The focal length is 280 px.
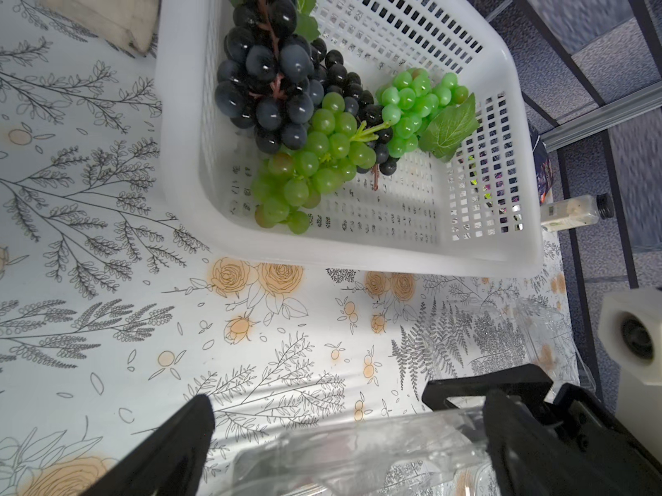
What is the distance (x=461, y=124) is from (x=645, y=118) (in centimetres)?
54.4

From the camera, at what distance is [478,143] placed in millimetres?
340

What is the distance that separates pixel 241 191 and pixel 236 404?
15.1cm

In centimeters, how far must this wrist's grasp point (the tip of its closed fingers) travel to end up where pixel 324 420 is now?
17.0

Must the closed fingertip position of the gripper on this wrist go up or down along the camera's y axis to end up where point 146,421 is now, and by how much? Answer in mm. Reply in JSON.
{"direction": "down", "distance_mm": 51}

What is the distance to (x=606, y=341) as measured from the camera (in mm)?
122

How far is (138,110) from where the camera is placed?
0.20 m

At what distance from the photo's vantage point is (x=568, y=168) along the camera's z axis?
0.63 meters

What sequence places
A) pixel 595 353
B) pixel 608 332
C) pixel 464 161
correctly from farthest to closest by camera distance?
pixel 595 353, pixel 464 161, pixel 608 332

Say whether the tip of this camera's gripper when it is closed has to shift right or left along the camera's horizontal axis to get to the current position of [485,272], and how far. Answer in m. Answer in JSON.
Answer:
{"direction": "right", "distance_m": 0.122}

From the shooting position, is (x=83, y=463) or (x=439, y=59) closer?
(x=83, y=463)

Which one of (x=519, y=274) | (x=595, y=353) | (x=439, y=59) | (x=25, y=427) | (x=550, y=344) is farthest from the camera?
(x=595, y=353)

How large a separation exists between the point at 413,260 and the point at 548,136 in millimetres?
720

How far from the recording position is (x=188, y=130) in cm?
11.8

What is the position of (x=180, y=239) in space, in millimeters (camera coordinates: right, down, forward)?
(-107, -6, 205)

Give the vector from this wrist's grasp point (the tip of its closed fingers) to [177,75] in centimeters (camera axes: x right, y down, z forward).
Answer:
(-6.9, -11.7, 2.4)

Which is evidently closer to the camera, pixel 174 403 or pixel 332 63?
pixel 174 403

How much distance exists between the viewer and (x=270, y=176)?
0.682 feet

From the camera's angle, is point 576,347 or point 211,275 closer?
point 211,275

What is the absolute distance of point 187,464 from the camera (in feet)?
0.28

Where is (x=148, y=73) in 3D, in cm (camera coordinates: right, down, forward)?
(-13.2, -12.0, 21.0)

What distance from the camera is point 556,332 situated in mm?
507

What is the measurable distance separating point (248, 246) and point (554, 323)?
61.3 centimetres

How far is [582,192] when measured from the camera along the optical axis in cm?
60.7

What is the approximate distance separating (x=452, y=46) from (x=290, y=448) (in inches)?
16.01

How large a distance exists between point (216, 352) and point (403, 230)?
222mm

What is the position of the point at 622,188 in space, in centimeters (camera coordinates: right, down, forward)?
(60.7, -11.6, 54.8)
